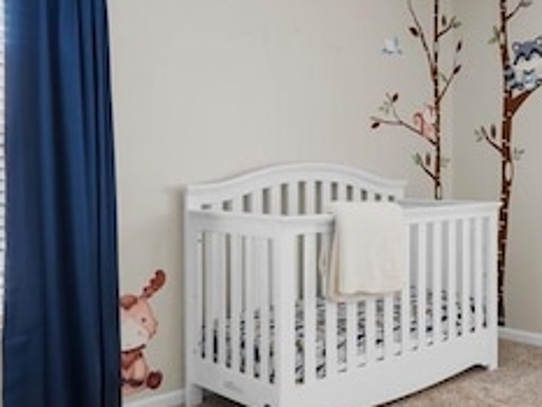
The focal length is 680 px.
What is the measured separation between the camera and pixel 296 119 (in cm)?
364

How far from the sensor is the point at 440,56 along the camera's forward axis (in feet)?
13.9

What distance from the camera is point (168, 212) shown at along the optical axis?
3247 millimetres

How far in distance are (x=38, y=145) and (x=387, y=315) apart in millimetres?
1503

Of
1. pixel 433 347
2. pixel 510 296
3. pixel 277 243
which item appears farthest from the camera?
pixel 510 296

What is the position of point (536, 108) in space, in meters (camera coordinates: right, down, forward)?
(1.55, -0.56, 3.77)

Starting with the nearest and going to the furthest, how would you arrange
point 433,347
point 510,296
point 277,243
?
point 277,243, point 433,347, point 510,296

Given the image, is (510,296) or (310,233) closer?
(310,233)

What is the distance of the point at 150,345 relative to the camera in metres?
3.22

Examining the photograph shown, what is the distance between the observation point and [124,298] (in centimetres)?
314

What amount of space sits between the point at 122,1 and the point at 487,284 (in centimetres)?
215

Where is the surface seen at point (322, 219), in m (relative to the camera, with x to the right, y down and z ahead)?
(0.22, 0.06, 2.77)

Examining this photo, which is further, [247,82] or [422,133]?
[422,133]

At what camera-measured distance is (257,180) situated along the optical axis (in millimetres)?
3424

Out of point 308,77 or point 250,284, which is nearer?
point 250,284

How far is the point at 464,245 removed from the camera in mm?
3305

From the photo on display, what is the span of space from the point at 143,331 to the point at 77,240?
0.56m

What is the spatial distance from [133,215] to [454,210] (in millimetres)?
1435

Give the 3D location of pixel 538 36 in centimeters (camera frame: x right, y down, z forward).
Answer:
(155, -99, 372)

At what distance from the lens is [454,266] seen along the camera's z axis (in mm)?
3302

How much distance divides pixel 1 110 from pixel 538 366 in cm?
269

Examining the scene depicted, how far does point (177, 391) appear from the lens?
329 cm

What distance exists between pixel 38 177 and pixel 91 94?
0.37 meters
